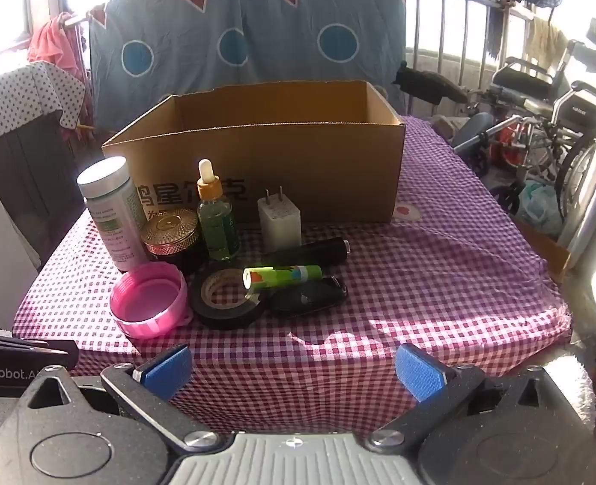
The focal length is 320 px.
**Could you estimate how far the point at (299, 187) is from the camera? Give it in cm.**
Roughly 29.3 cm from the viewpoint.

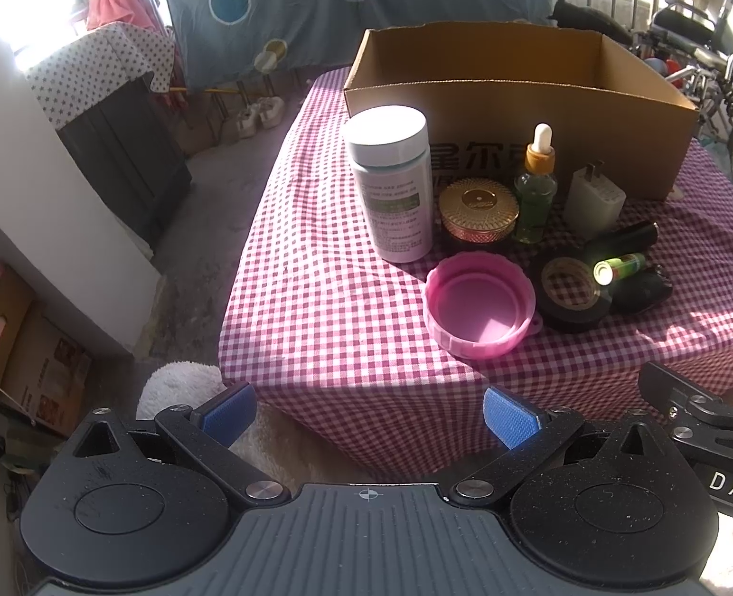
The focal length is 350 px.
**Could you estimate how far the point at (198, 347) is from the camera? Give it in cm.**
Roughly 79.5 cm from the viewpoint.

